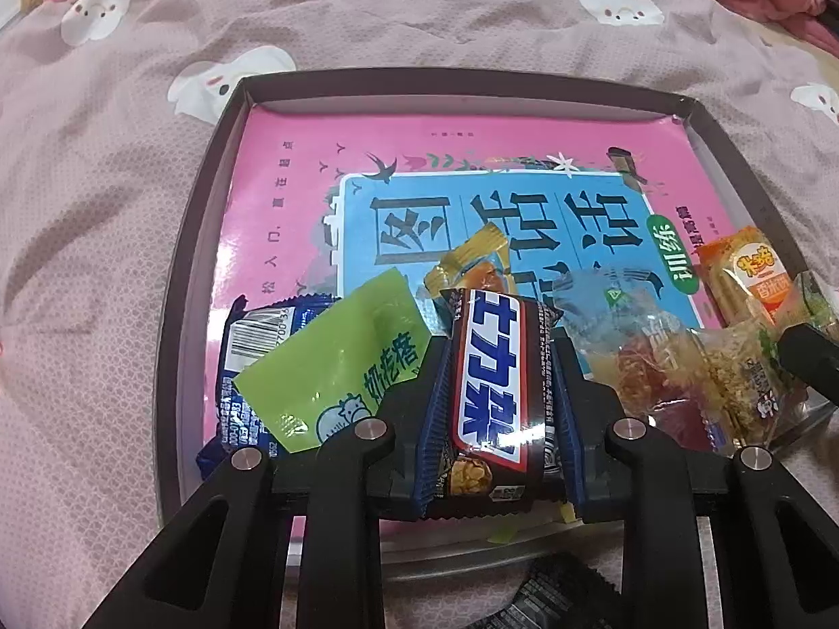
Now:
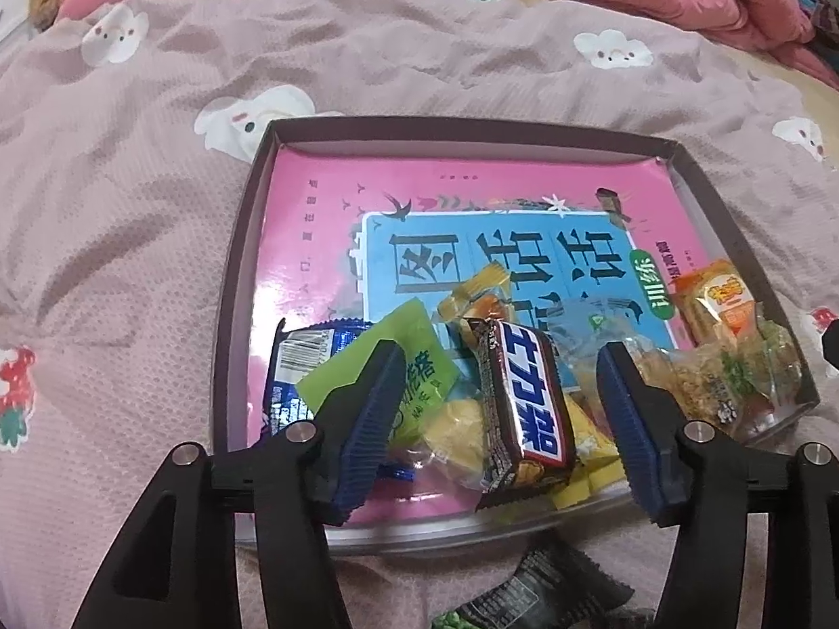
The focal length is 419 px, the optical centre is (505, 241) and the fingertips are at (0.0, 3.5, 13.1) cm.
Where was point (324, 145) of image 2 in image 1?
[301, 103]
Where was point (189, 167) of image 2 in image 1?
[155, 135]
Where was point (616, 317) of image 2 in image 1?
[635, 291]
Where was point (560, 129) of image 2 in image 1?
[566, 81]
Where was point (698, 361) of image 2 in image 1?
[733, 343]
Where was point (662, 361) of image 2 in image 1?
[692, 344]
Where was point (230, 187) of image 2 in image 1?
[196, 153]
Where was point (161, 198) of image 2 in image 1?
[125, 170]
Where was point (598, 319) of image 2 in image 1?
[614, 293]
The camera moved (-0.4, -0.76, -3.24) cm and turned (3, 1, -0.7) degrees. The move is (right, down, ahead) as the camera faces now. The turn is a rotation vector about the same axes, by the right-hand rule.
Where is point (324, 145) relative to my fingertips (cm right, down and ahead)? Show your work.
Match in image 1: (301, 103)
Lens distortion: too large to triangulate
Depth by eye ≈ 23.9 cm
Right of the camera ≈ -11.2 cm
Down from the camera ≈ -6.0 cm
Offset = (right, down, depth) − fingertips = (-11.2, -6.0, 23.9) − (0.0, 3.5, 13.1) = (-11.2, -9.5, 10.8) cm
Would closing now pinch that exact spot? no
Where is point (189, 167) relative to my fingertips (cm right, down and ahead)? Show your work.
Match in image 1: (155, 135)
Lens distortion: too large to triangulate
Depth by eye ≈ 19.6 cm
Right of the camera ≈ -19.0 cm
Down from the camera ≈ -4.5 cm
Offset = (right, down, depth) − fingertips = (-19.0, -4.5, 19.6) − (0.0, 3.5, 13.1) = (-19.0, -8.0, 6.5) cm
Would closing now pinch that exact spot? no
